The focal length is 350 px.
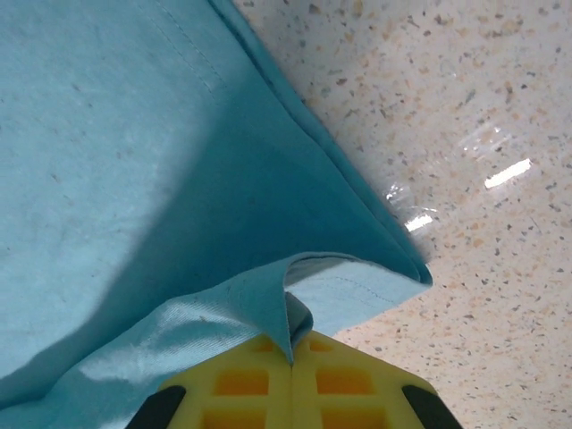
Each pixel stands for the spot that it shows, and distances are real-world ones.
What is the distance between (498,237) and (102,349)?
0.711 feet

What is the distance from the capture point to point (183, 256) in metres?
0.170

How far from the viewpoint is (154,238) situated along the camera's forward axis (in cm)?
16.8

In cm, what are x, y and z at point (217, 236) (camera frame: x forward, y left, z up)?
(16.2, 3.2, -0.8)

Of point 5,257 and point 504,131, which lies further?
point 5,257

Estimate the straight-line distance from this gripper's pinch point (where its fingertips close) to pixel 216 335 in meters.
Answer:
0.079

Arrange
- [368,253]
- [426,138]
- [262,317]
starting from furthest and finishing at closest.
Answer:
1. [368,253]
2. [426,138]
3. [262,317]

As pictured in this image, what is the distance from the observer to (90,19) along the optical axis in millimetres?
122

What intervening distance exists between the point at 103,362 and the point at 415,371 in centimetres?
18.2

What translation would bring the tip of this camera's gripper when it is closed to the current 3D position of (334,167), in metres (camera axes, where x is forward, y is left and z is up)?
(0.045, -0.017, 0.055)

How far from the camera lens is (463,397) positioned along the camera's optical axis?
0.205 m

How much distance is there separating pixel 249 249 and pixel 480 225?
10.0cm

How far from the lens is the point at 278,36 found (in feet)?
0.386

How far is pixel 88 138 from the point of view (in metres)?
0.147

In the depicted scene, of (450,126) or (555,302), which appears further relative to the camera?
(555,302)

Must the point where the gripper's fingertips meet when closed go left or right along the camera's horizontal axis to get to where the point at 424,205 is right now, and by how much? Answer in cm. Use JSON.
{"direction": "right", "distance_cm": 5.5}

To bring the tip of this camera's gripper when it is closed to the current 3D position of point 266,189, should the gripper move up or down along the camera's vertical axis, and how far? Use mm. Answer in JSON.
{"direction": "up", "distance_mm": 46}

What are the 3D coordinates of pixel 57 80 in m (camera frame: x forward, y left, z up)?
(0.136, 0.090, 0.054)

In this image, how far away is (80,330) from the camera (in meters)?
0.204

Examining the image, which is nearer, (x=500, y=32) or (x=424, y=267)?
(x=500, y=32)

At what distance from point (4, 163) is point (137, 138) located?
0.067m

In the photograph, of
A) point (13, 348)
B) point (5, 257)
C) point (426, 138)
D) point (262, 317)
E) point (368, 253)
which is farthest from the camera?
point (13, 348)

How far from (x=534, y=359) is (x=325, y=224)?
0.453 feet

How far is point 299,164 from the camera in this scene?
0.140 metres

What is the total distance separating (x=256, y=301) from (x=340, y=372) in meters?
0.033

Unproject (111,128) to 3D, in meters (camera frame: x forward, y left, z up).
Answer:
(0.143, 0.072, 0.037)

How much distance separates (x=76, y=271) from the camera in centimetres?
18.3
